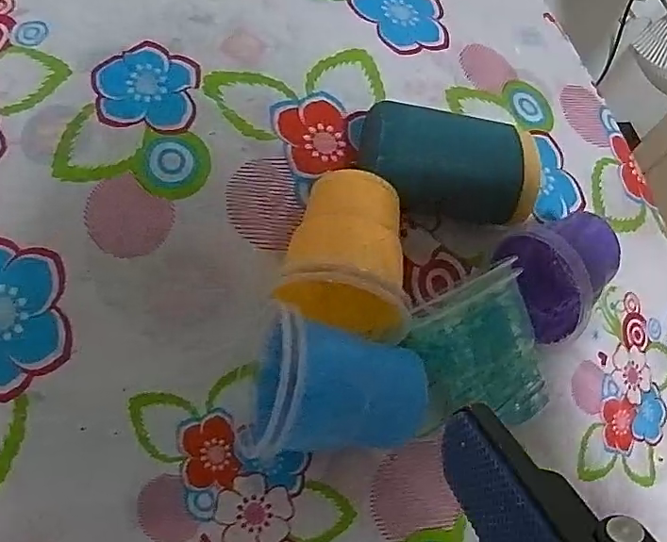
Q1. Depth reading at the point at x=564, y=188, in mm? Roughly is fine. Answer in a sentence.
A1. The camera is 418 mm from the point at x=564, y=188.

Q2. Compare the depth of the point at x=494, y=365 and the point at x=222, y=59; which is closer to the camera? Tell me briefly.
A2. The point at x=494, y=365.

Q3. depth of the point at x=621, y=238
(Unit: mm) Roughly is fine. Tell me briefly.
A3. Close to 415 mm.

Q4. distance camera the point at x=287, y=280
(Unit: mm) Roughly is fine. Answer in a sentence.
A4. I'd say 277 mm.

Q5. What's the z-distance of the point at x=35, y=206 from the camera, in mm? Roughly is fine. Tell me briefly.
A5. About 313 mm from the camera.

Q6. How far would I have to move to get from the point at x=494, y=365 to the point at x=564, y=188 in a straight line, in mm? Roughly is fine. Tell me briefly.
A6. About 193 mm apart.

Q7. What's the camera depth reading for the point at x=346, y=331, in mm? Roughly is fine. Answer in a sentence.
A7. It's about 279 mm away.

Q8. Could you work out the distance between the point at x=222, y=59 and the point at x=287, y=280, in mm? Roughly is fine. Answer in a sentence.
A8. That's roughly 196 mm.

